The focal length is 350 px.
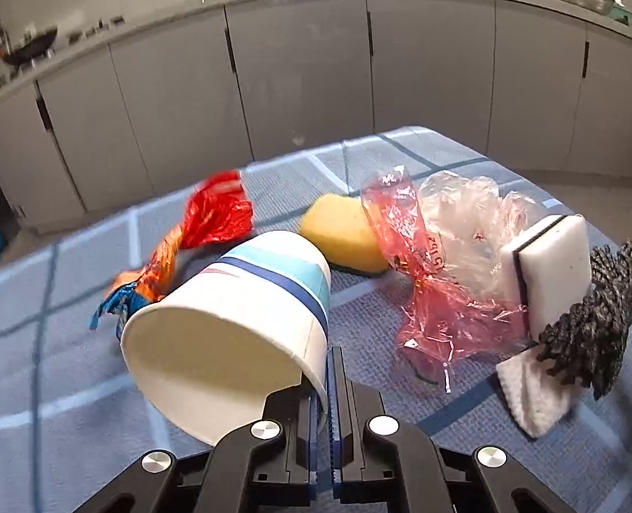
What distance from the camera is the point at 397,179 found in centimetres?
20.6

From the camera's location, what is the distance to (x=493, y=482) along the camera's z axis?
0.053m

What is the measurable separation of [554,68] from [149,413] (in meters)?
1.426

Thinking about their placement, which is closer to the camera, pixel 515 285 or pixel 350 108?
pixel 515 285

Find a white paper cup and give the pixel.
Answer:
(229, 321)

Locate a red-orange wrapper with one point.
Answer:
(206,224)

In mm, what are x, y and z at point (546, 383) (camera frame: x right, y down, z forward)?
(116, 63, 141)

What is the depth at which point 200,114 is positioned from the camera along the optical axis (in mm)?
1089

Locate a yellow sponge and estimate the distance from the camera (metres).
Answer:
(340,236), 0.238 metres

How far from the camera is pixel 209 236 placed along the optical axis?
268mm

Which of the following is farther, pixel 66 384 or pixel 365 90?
pixel 365 90

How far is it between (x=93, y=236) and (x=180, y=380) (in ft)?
0.940

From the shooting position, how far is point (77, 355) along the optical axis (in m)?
0.210

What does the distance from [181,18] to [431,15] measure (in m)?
0.774

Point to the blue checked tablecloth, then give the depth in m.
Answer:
[36, 411], 0.172 m

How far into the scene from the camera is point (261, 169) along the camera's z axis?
0.379 metres

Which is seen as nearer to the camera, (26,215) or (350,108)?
(350,108)

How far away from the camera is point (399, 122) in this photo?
1.108 meters

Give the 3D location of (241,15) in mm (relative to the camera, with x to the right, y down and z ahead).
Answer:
(-225, -740, 873)

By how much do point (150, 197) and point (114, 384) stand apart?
1273 mm

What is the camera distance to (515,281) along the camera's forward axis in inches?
5.97
